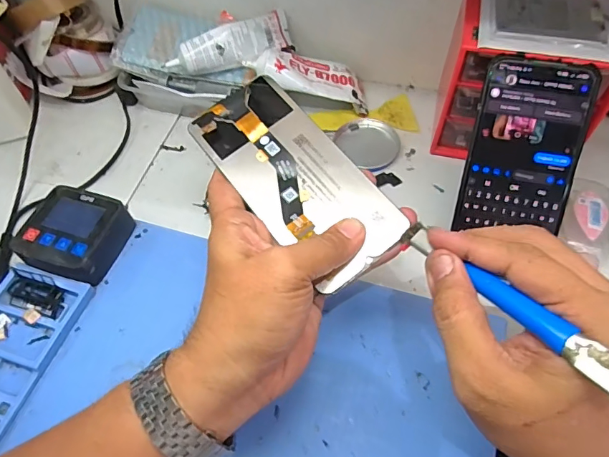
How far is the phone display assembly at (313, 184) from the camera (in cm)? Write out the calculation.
Endpoints: (227, 95), (371, 268)
Real size ≈ 14.7 cm
Size in pixels = √((371 - 227)² + (268 - 95)²) = 225 px
Focal length ≈ 450 px
Depth = focal length · real size / size in pixels = 450 · 14.7 / 225 = 29.4 cm
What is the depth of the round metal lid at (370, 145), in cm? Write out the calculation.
Endpoints: (349, 122), (391, 164)
Real size ≈ 5.9 cm
Size in pixels = √((391 - 349)² + (164 - 122)²) = 59 px
Depth = focal length · real size / size in pixels = 450 · 5.9 / 59 = 45.0 cm
